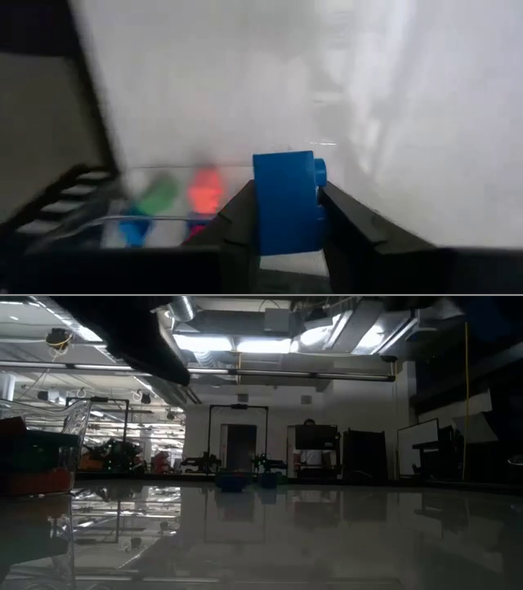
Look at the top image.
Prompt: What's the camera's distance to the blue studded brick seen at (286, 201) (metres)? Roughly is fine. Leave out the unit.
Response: 0.08

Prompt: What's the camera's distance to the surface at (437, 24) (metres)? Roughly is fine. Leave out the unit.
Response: 0.20

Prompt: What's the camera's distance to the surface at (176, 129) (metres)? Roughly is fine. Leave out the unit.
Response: 0.27

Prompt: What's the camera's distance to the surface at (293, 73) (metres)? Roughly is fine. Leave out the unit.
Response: 0.23

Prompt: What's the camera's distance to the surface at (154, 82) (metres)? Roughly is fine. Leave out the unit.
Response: 0.24

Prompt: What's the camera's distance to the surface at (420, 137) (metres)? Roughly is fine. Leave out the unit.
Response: 0.25

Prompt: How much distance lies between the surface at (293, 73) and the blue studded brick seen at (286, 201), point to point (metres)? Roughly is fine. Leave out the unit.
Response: 0.17

